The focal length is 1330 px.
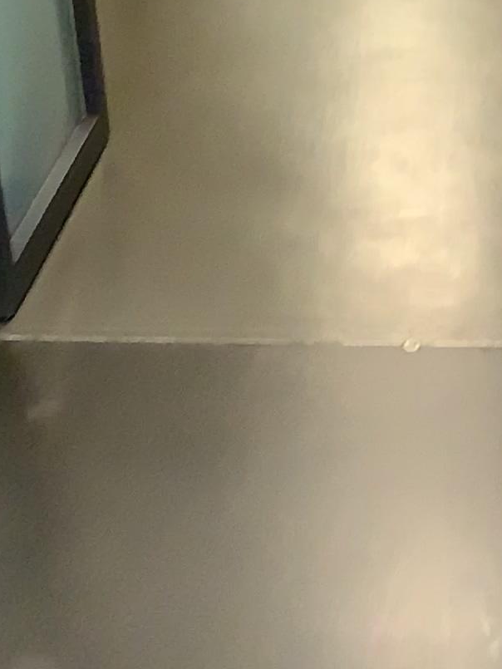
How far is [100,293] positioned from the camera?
2786 millimetres

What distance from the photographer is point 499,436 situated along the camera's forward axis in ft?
7.57

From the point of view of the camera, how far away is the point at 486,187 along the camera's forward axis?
3.09 meters

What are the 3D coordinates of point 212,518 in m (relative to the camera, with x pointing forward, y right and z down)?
(2.17, -0.06, 0.30)

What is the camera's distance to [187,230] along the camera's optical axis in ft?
9.81

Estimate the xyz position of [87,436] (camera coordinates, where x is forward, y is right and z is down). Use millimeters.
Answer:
(2378, -291, 183)

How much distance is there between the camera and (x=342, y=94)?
3600mm

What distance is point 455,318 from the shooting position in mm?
2629

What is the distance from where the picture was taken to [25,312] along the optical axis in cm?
275

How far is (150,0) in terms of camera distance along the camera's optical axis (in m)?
4.32

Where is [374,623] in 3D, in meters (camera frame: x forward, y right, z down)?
(1.95, 0.18, 0.42)

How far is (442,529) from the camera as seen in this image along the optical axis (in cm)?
211
